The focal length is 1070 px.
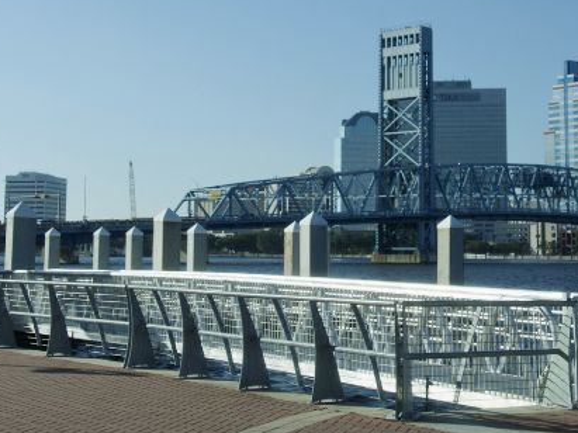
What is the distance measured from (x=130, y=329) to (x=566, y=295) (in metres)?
5.99

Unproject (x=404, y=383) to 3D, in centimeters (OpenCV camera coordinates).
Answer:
(104, 150, 960)

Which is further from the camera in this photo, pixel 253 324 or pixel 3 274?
pixel 3 274

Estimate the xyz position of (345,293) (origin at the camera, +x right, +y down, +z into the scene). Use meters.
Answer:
(0.79, 1.07, 14.90)

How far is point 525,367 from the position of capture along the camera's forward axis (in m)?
11.0

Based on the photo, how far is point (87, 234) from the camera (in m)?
79.8

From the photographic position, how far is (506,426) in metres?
9.03

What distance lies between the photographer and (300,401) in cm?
1096

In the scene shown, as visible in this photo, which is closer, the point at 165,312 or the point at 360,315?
the point at 360,315

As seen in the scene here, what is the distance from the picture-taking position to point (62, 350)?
15774 mm

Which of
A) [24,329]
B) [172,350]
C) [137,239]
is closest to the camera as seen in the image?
[172,350]

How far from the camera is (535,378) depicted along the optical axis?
35.6 feet

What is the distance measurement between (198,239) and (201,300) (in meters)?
10.8

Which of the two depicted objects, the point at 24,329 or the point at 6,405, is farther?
the point at 24,329

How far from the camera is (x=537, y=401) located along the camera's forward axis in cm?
1071

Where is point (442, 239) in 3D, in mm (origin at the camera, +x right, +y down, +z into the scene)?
(2860, 434, 19854)

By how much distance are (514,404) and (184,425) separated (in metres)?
3.47

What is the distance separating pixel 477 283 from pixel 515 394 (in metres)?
61.9

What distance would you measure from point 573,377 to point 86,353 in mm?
10607

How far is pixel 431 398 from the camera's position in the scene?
11301 millimetres

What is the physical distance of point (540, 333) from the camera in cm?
1110

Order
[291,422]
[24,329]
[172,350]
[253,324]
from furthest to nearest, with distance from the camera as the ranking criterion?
[24,329]
[172,350]
[253,324]
[291,422]

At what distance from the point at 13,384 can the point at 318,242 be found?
11805mm
